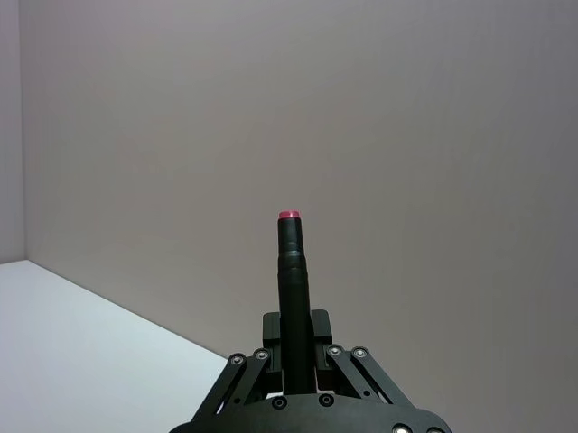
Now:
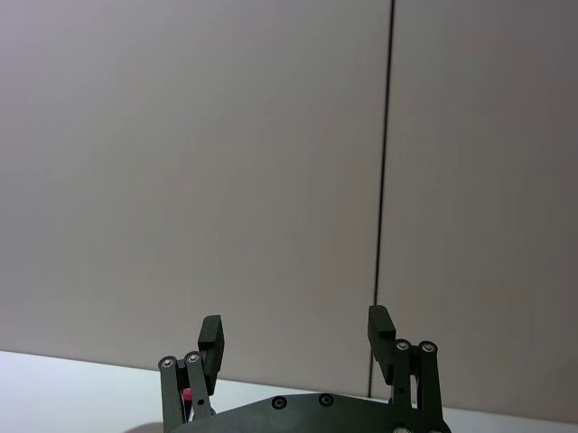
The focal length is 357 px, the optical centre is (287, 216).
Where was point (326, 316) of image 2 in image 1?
[545, 385]
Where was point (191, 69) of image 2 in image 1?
[424, 17]
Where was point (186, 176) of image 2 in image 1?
[381, 150]
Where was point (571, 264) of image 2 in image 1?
out of view
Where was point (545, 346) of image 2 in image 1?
out of view
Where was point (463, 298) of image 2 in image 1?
out of view
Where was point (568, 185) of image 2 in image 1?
out of view
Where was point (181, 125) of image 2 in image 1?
[391, 86]
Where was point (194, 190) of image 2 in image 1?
[387, 169]
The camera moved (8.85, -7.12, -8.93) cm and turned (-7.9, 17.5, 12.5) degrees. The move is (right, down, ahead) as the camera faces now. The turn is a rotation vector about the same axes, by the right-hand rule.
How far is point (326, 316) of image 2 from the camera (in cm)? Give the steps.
Same point in image 1: (545, 385)
Lens distortion: small
Without the rotation = (545, 385) rotated by (7.9, -17.5, -12.5) degrees = (418, 271)
Shift in x = 418 - 326 = 92 px
Pixels from centre = 418 - 287 = 131 px
Depth = (focal length · move right - pixels from centre · move ahead) / shift = (357 · 8.85 - 131 · (-8.93)) / 92 = (3159.45 - (-1169.83)) / 92 = 4329.28 / 92 = 47.1 cm
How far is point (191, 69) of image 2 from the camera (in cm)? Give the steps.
Same point in image 1: (424, 17)
Lens distortion: small
Without the rotation = (424, 17) rotated by (7.9, -17.5, -12.5) degrees = (264, -55)
Shift in y = -55 - 69 = -124 px
Pixels from centre = -55 - 216 = -271 px
Depth = (focal length · move down - pixels from centre · move ahead) / shift = (357 · (-7.12) - (-271) · (-8.93)) / (-124) = (-2541.84 - 2420.03) / (-124) = -4961.87 / (-124) = 40.0 cm
